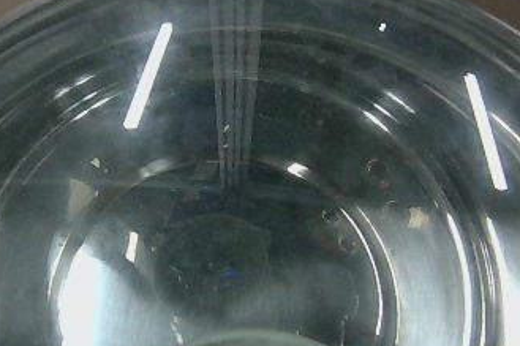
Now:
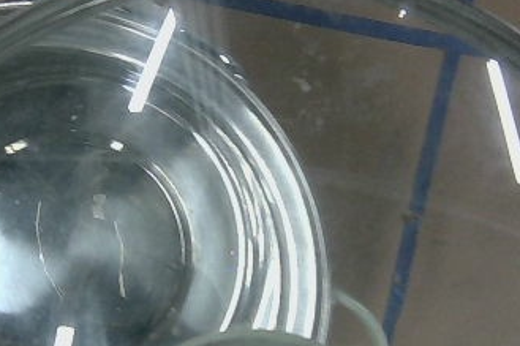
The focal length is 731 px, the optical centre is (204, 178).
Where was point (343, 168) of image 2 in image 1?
out of view
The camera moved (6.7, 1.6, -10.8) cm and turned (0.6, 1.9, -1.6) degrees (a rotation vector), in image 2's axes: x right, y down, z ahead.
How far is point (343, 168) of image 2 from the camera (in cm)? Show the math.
Same point in image 1: out of view, so can't triangulate
Estimated depth ≈ 43.7 cm
